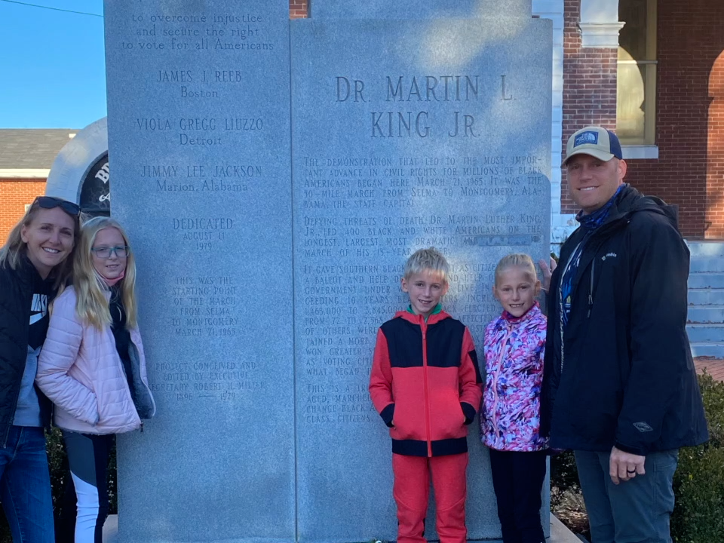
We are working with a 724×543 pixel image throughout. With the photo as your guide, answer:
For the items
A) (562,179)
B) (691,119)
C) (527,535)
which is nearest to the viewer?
(527,535)

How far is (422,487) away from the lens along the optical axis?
3.59 meters

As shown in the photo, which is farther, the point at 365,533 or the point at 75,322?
the point at 365,533

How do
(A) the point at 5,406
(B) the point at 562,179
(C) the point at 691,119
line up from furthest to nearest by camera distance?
(C) the point at 691,119 → (B) the point at 562,179 → (A) the point at 5,406

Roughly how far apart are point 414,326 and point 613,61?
10.7m

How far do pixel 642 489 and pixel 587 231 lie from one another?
0.99 meters

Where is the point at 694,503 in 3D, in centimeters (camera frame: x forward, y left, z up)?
(334, -150, -104)

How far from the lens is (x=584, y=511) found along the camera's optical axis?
4.69 meters

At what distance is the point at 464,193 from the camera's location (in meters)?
3.86

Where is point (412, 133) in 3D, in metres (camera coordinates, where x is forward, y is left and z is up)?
(3.81, -0.26, 0.73)

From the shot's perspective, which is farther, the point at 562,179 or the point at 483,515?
the point at 562,179

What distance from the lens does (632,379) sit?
8.54ft

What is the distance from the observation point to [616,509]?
2808 mm

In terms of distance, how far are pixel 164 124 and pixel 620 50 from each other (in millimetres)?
13769

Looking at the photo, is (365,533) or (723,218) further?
(723,218)

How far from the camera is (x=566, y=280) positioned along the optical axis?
2.91 metres

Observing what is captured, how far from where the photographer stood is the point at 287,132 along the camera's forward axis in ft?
12.3

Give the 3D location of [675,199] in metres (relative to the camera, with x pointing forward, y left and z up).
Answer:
(15.37, -6.48, 1.49)

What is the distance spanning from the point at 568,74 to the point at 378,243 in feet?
32.6

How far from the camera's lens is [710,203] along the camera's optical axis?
15.3m

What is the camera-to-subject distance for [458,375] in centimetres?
351

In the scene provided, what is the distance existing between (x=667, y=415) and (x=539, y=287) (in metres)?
1.10

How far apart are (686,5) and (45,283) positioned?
50.5ft
